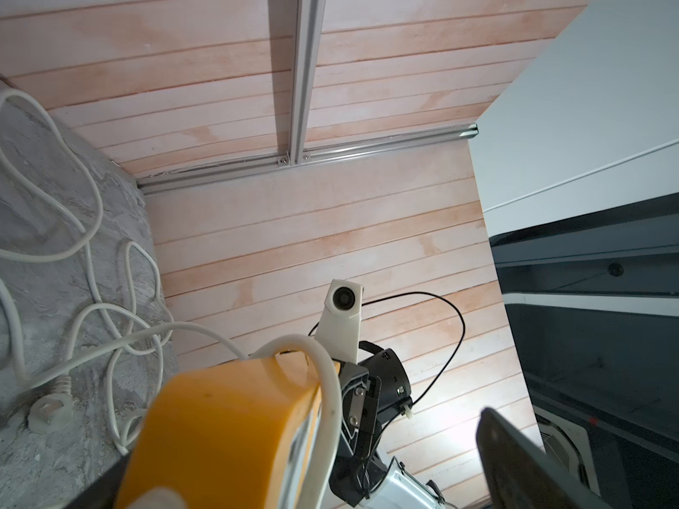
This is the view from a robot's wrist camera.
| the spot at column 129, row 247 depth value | 529 mm |
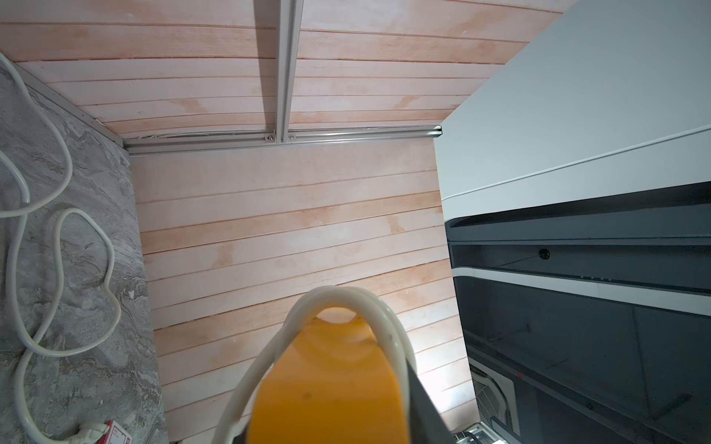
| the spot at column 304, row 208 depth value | 763 mm |
